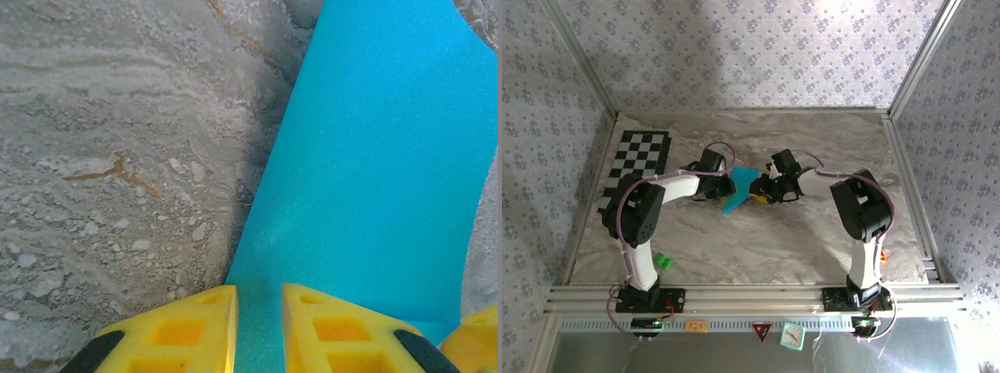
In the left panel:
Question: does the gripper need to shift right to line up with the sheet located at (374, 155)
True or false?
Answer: True

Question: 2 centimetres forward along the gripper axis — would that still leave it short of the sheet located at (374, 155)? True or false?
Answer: True

